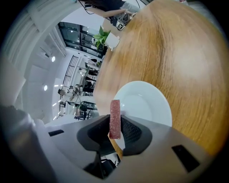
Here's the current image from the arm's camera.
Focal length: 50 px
In this image, the depth of the plate @ (146, 106) is roughly 3 in.
Between the spot at (87, 48) and the spot at (137, 87), the one that lies farther from the camera is the spot at (87, 48).
Looking at the spot at (124, 74) and the spot at (75, 60), the camera sits closer to the spot at (124, 74).
Between the spot at (129, 76) and the spot at (72, 61), the nearer to the camera turns out to be the spot at (129, 76).
